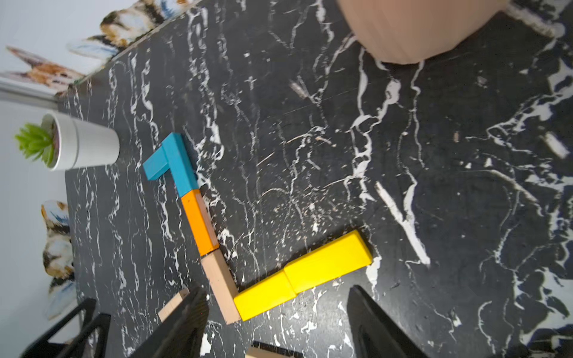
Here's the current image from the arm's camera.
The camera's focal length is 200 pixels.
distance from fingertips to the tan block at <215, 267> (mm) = 212
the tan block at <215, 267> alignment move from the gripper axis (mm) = 88 to the left, 137 down
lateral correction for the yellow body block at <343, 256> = right
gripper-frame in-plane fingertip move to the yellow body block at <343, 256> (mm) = 63 to the right, 63 down
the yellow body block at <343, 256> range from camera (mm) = 198
